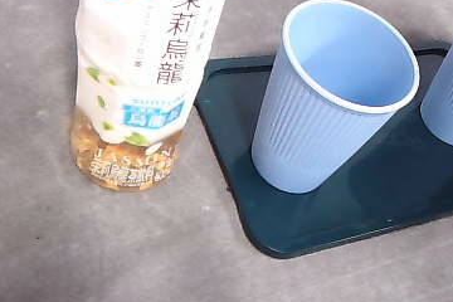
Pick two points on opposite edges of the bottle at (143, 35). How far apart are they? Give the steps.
True size ≈ 6.2 cm
Edges: (76, 30), (213, 41)
Apparent size = √((213 − 76)² + (41 − 30)²) = 137 px
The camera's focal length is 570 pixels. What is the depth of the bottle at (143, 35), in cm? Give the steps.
Depth = focal length × true size ÷ apparent size = 570 × 6.2 ÷ 137 = 25.8 cm
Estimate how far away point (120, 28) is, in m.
0.244
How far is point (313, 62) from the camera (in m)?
0.364
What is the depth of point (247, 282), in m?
0.348
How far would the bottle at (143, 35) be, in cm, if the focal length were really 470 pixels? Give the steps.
Depth = focal length × true size ÷ apparent size = 470 × 6.2 ÷ 137 = 21.3 cm
